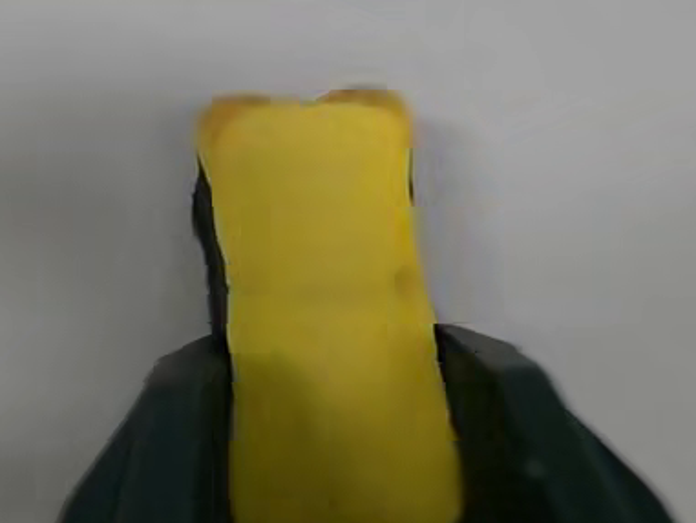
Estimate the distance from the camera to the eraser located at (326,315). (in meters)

0.093

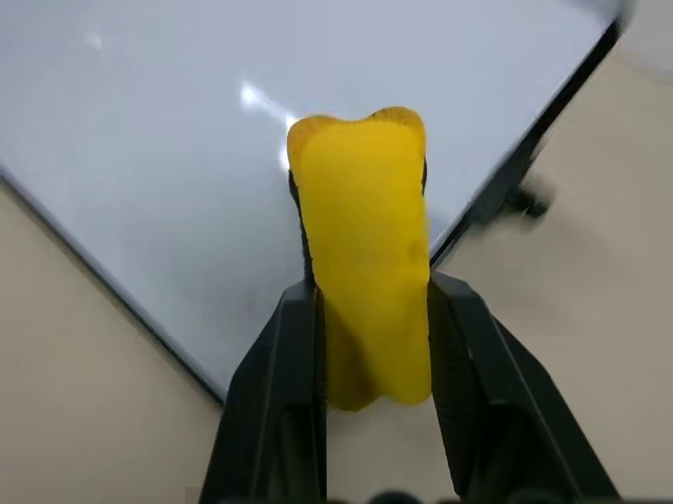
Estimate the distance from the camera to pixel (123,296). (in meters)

0.146

